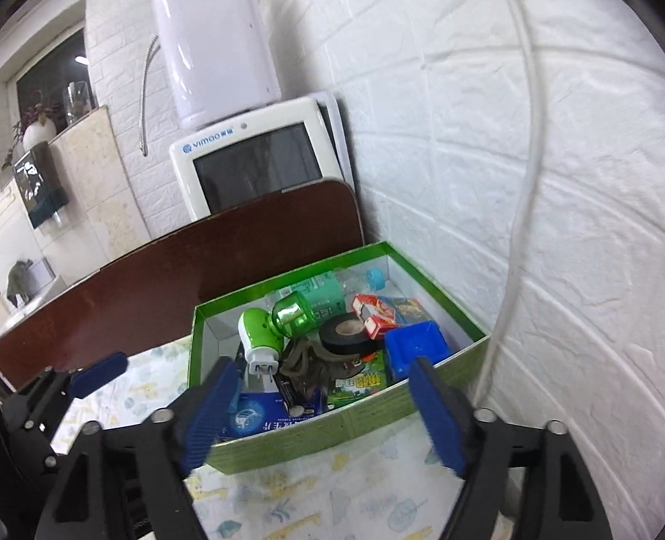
The spot at (x=383, y=413) closer than 30 centimetres to the lens?

Yep.

From the camera, how far is the spot at (x=446, y=430)? A rough figure will do.

About 7 centimetres.

What depth does the camera see the spot at (x=135, y=233) at? A rough figure will do.

About 73 centimetres.

Camera-to-spot at (x=531, y=311) range? A rough figure will do.

About 16 centimetres.

